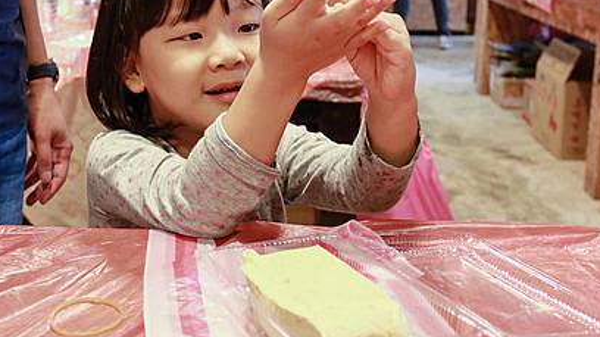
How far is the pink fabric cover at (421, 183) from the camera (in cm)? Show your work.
Opposite edges: (363, 216), (452, 216)
Actual span ≈ 22.7 cm
Span in the image = 452 - 363 = 89 px
Focal length ≈ 910 px
Distance = focal length * actual span / span in the image = 910 * 22.7 / 89 = 232.1 cm
